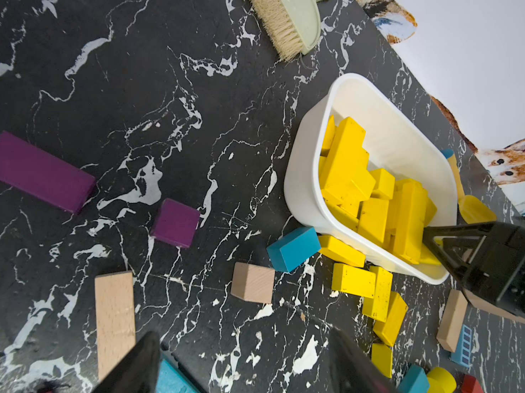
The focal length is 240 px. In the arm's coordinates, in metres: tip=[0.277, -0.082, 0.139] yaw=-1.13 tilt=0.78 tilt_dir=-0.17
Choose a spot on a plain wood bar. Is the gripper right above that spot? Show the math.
Plain wood bar: pixel (114, 321)
Where the gripper would land: (173, 291)
Gap right in the picture ≈ -0.044 m
Gap up in the picture ≈ -0.014 m
Picture right, in the arm's axes = (cos(yaw), sin(yaw)) = (cos(-1.13), sin(-1.13)) = (0.427, -0.904)
Picture up, in the arm's axes = (-sin(yaw), cos(yaw)) = (0.904, 0.427)
Move = gap right * picture right + gap up * picture up = -0.044 * (0.427, -0.904) + (-0.014) * (0.904, 0.427) = (-0.031, 0.034) m
Goal = tip + move = (0.277, -0.082) + (-0.031, 0.034) = (0.246, -0.048) m
Length of the move = sqrt((-0.031)^2 + 0.034^2) = 0.046 m
Lined up (within 0.02 m)? 0.046 >= 0.02, so no
